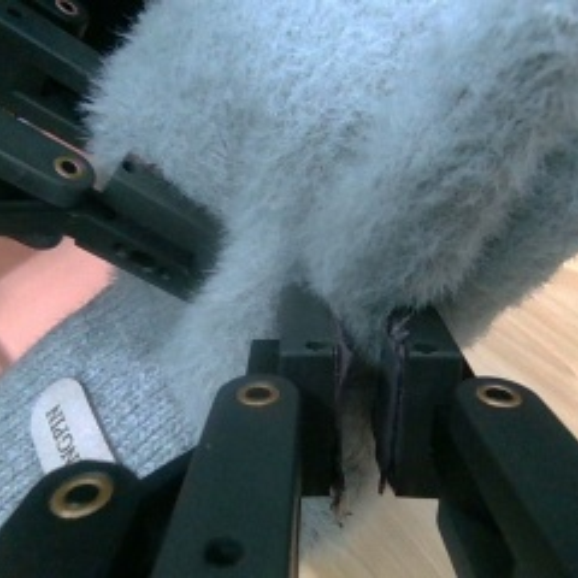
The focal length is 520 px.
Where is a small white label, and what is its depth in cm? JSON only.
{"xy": [68, 434], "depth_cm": 13.2}
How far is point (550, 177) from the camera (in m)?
0.083
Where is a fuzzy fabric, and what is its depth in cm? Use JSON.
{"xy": [410, 143], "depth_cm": 7.9}
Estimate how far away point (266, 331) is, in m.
0.113
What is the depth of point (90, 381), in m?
0.147
